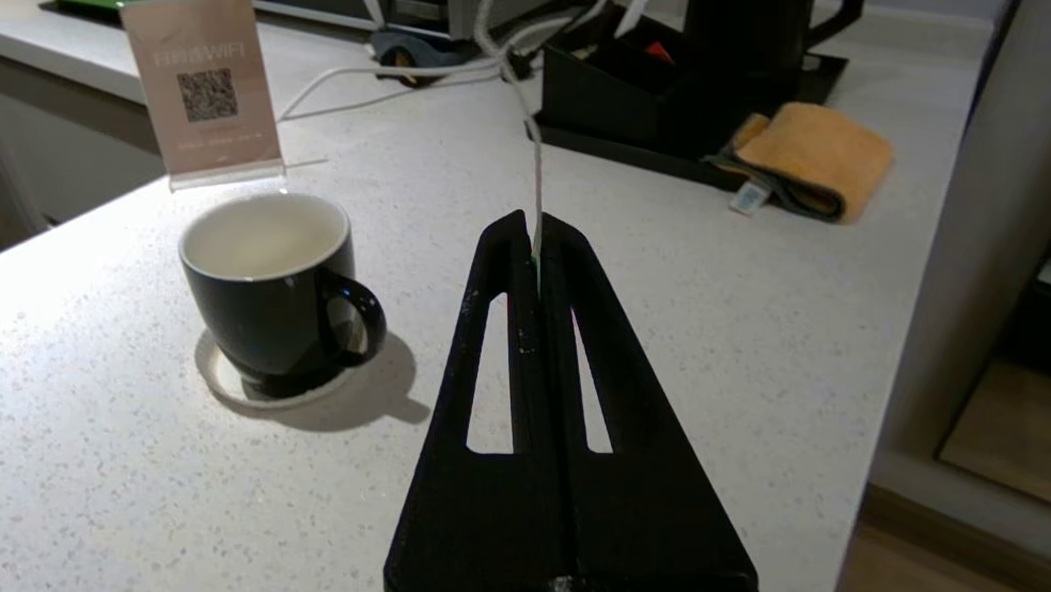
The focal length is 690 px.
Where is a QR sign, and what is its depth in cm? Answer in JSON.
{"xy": [207, 87], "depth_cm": 58.0}
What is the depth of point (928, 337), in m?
1.027
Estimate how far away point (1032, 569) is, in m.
1.137
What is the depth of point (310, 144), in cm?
67.6
